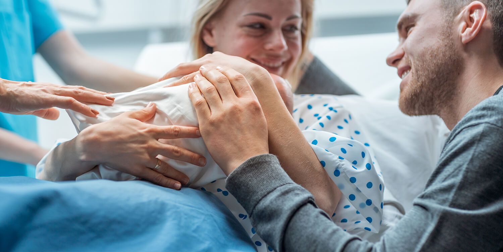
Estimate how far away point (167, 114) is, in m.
0.885
